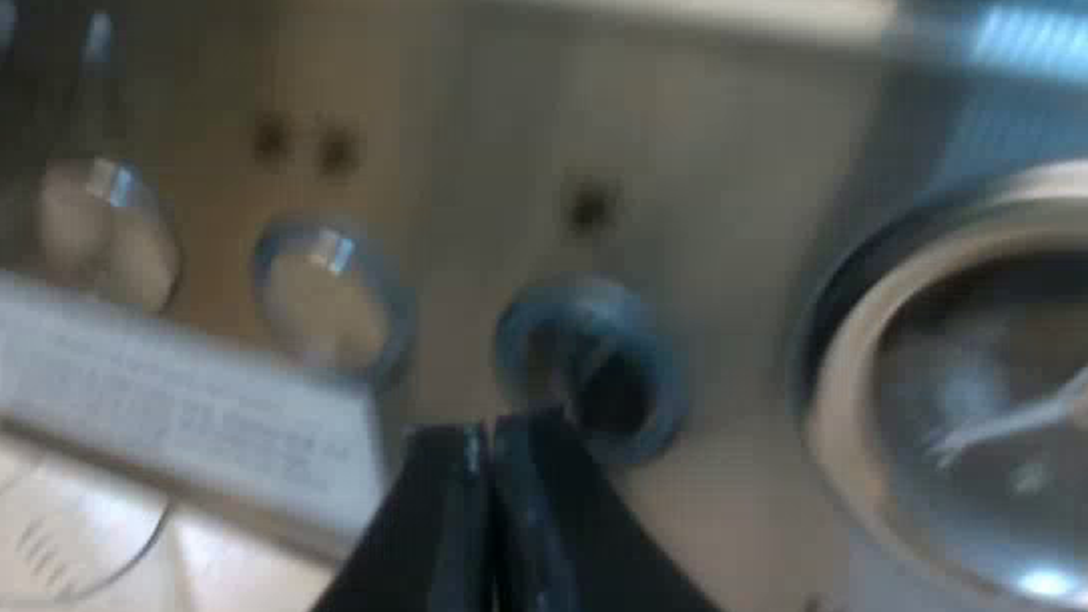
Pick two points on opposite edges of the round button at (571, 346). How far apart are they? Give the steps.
Actual span ≈ 2.0 cm
Edges: (510, 305), (682, 421)
Span in pixels = √((682 − 510)² + (421 − 305)²) = 207 px
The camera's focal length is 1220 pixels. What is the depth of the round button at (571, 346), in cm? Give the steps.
Distance from the camera = focal length × actual span ÷ span in pixels = 1220 × 2.0 ÷ 207 = 11.8 cm
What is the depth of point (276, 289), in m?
0.135
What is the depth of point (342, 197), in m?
0.122
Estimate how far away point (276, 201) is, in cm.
12.7
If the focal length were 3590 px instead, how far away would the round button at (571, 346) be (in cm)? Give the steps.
Distance from the camera = focal length × actual span ÷ span in pixels = 3590 × 2.0 ÷ 207 = 34.7 cm
